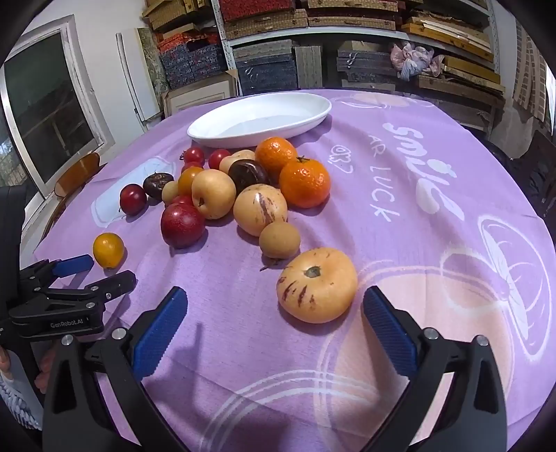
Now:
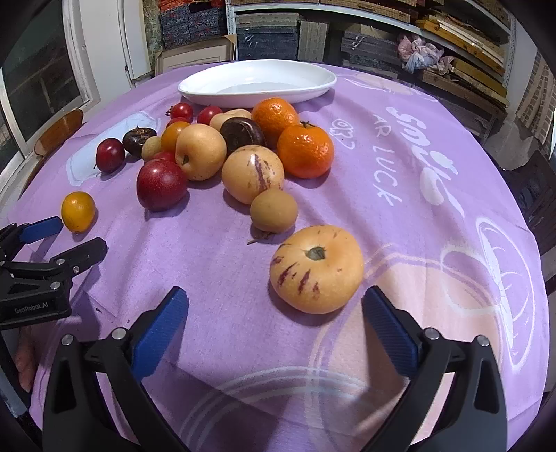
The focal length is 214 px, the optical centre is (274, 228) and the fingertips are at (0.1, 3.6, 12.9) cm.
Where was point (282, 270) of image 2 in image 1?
[285, 288]
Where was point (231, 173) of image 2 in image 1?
[240, 211]
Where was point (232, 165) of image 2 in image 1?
[241, 204]
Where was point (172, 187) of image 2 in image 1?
[192, 226]
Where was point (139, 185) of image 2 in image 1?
[163, 227]
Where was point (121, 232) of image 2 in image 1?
[149, 267]
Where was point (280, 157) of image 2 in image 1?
[283, 192]
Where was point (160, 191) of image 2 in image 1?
[182, 231]
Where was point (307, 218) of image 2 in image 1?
[310, 243]
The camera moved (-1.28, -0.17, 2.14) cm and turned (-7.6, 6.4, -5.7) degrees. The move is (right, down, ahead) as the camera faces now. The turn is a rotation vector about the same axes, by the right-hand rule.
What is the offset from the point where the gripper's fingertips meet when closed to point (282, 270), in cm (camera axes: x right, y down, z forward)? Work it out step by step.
In image 1: (285, 288)
Lens distortion: small
Without the rotation = (285, 288) rotated by (7.6, -6.4, 5.7) degrees = (257, 258)
Disparity in x = 257 - 282 = -25 px
Pixels from centre = 257 - 274 = -17 px
Depth = (focal length × move right - pixels from centre × move ahead) / disparity = (214 × (-1.28) - (-17) × 2.14) / (-25) = (-273.92 - (-36.38)) / (-25) = -237.54 / (-25) = 9.5 cm
Right of the camera = (x - centre x) × depth / focal length = (282 - 274) × 9.5 / 214 = 0.4 cm
Down from the camera = (y - centre y) × depth / focal length = (270 - 228) × 9.5 / 214 = 1.9 cm
Offset = (right, down, depth) - fingertips = (0.4, 1.9, 9.5) - (0.1, 3.6, 12.9) = (0.3, -1.7, -3.4) cm
Between the fingers? no
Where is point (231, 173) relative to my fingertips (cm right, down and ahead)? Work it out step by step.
In image 1: (240, 211)
Lens distortion: too large to triangulate
Depth by eye ≈ 13.7 cm
Right of the camera ≈ -2.9 cm
Down from the camera ≈ -3.7 cm
Offset = (right, down, depth) - fingertips = (-2.9, -3.7, 13.7) - (0.1, 3.6, 12.9) = (-3.0, -7.3, 0.8) cm
Between the fingers? no
